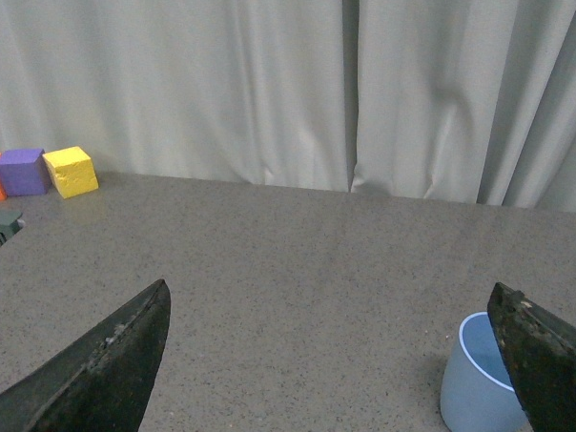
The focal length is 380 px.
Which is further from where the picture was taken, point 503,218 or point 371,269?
point 503,218

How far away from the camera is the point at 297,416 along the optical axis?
0.339m

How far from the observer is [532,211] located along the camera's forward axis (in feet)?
2.266

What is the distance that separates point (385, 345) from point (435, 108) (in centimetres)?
40.7

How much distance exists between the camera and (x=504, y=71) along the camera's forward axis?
0.594 meters

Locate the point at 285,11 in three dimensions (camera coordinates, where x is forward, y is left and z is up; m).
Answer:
(0.569, 0.004, 0.303)

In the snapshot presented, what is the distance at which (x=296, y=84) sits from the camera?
621 millimetres

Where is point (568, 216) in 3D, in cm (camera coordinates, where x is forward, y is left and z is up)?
(68.2, -51.2, 0.0)

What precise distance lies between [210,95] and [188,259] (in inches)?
11.30

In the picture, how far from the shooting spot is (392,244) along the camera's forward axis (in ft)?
1.917

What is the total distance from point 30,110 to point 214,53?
0.350 metres

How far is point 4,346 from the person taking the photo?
392 mm

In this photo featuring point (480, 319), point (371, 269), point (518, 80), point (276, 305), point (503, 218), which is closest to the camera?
point (480, 319)

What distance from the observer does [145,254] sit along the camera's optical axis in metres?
0.531

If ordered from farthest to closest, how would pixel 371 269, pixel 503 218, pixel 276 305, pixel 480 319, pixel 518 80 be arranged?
pixel 503 218 > pixel 518 80 > pixel 371 269 > pixel 276 305 > pixel 480 319

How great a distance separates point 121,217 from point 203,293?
23.3 cm

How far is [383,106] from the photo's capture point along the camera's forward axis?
24.05 inches

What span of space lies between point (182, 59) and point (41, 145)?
1.072 feet

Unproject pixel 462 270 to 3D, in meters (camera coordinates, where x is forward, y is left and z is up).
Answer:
(0.537, -0.248, -0.078)

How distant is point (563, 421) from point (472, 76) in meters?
0.610

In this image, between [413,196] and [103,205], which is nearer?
[103,205]

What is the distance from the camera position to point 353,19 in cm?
57.3

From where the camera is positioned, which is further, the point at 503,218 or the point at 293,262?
the point at 503,218
